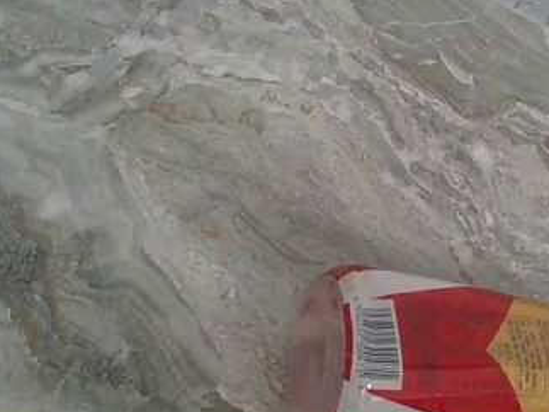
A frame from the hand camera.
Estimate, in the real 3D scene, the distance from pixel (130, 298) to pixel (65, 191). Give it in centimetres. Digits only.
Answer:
6
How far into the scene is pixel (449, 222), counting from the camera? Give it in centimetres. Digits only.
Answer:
35
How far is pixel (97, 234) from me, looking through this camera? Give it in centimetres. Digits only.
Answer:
30
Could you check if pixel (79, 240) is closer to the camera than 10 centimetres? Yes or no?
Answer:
No
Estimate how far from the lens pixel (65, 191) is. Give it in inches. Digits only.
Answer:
12
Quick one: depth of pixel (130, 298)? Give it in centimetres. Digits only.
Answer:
28
